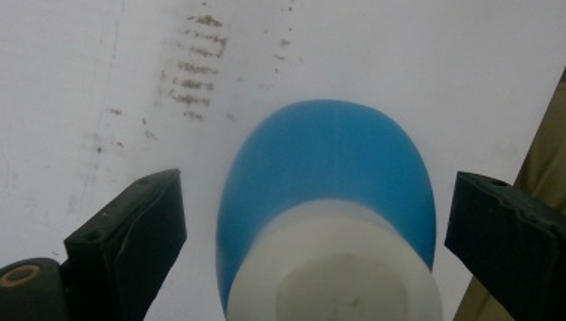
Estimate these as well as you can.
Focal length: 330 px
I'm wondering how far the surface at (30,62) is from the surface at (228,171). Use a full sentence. Taking depth into account, the surface at (228,171) and the surface at (30,62) are 167mm apart.
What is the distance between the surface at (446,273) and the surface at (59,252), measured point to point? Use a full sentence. The real-world distance between the surface at (446,273) and the surface at (59,252) is approximately 301mm.
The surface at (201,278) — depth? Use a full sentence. By my estimate, the surface at (201,278) is 251mm from the camera.
